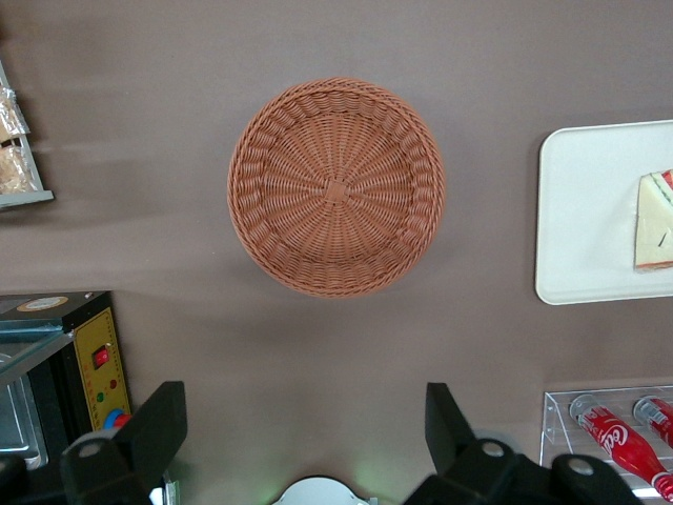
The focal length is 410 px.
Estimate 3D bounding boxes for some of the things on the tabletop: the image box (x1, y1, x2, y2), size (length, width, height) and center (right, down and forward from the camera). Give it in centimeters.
- brown wicker basket: [228, 78, 445, 298], [28.4, 28.0, 5.9], [0.1, -8.4, 57.7] cm

